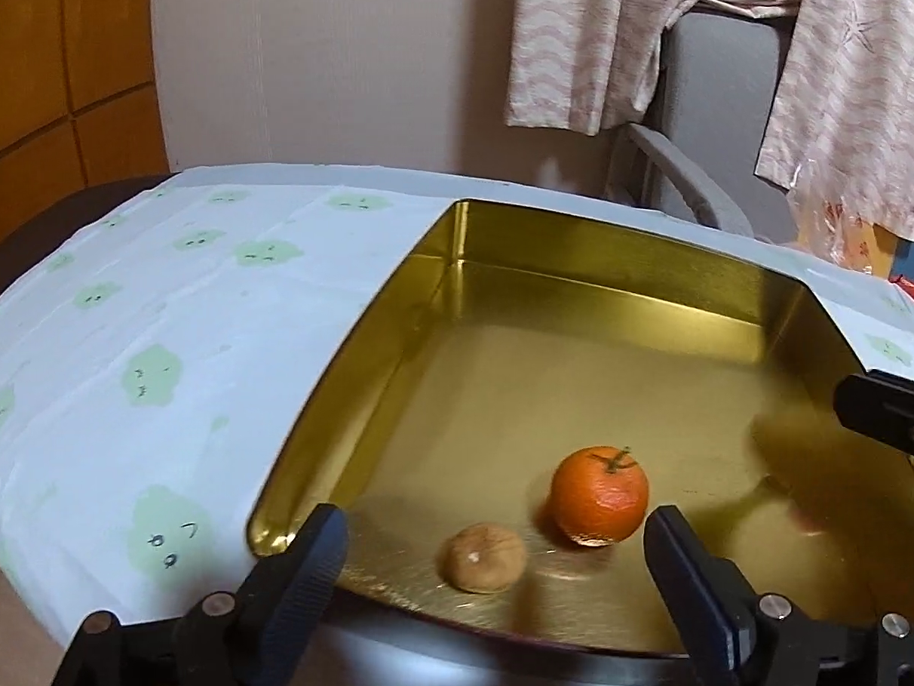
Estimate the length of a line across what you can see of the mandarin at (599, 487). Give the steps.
Actual size ≈ 4.0 cm
Endpoints: (588, 547), (608, 446)
Size in the image = √((608 - 588)² + (547 - 446)²) = 103 px
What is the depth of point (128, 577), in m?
0.143
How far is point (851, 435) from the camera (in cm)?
21.9
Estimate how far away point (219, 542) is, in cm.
16.6
